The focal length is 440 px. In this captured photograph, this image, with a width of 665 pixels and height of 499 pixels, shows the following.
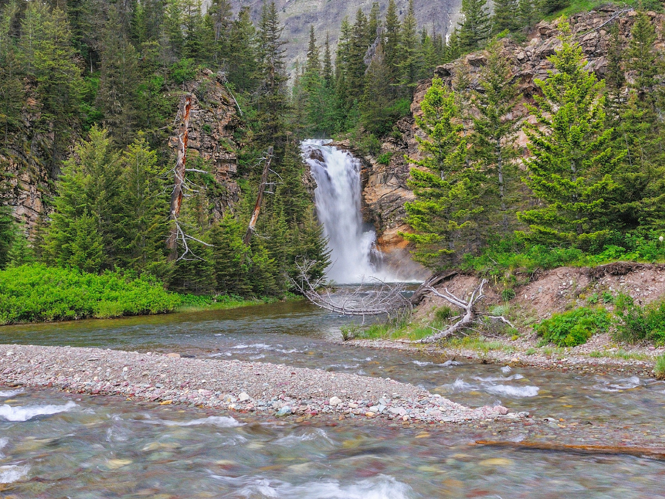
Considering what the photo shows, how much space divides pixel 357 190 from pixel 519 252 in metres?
37.9

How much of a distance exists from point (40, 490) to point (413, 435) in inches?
160

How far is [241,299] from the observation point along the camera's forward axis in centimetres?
3055

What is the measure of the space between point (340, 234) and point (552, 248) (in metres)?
35.8

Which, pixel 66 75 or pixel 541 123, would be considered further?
pixel 66 75

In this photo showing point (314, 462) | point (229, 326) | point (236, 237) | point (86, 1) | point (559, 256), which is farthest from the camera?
point (86, 1)

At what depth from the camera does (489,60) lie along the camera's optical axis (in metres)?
22.8

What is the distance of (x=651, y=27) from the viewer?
3612cm

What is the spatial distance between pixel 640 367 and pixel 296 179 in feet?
121

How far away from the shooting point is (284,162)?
43671 millimetres

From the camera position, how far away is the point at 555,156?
1572cm

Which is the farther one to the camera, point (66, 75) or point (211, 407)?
point (66, 75)

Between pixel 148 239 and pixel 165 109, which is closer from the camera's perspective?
pixel 148 239

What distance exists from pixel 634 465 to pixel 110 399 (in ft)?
23.4

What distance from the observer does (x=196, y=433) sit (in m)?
5.59

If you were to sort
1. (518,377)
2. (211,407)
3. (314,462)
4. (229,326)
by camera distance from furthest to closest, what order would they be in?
(229,326)
(518,377)
(211,407)
(314,462)

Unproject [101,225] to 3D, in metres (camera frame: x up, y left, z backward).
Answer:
(1.37, 12.99, -24.33)

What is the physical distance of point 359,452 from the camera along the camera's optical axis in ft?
16.4

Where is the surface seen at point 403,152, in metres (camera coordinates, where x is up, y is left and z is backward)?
(12.35, -8.93, -56.28)

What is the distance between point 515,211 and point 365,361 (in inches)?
459

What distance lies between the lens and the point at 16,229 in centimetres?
2895

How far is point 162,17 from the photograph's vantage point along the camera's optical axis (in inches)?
2315

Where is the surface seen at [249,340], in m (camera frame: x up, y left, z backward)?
(-3.00, 2.75, -14.41)
